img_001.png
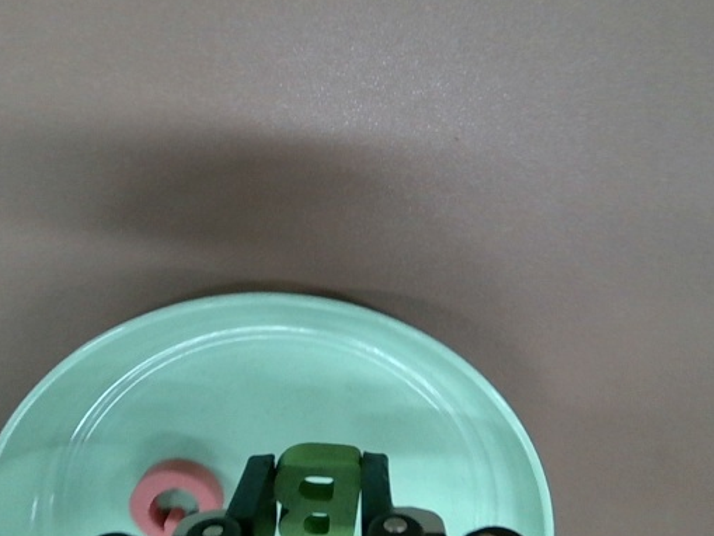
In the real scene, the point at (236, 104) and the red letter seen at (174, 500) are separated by 5.7 inches, point to point.
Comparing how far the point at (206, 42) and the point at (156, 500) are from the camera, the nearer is the point at (206, 42).
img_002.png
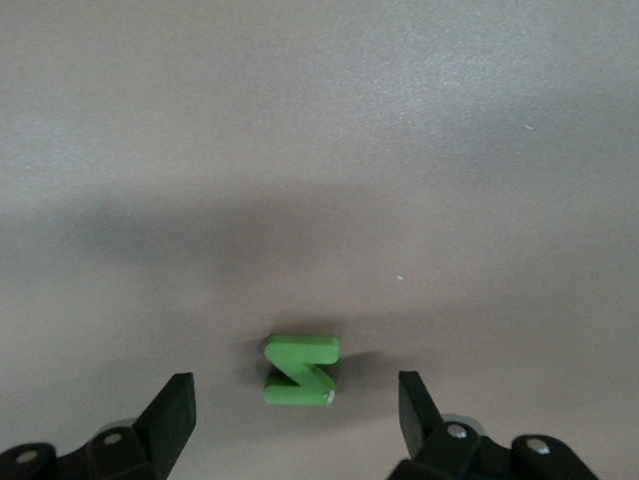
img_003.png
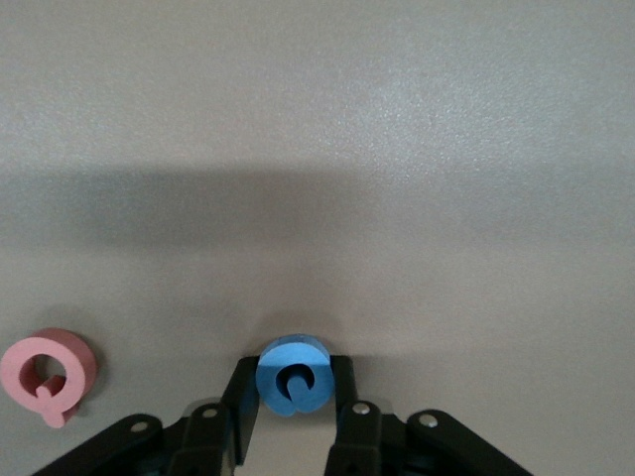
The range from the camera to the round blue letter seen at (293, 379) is 5.8 inches.
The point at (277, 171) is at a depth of 5.6 inches.
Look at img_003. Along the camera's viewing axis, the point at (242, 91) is 5.3 inches out.
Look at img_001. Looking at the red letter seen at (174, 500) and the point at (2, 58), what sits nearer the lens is the point at (2, 58).
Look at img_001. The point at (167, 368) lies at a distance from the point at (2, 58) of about 4.4 inches.
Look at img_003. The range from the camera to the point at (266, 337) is 6.0 inches.
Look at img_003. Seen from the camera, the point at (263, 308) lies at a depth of 5.9 inches.
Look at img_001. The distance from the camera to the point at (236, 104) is 6.9 inches.
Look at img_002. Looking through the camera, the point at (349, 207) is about 6.3 inches away.
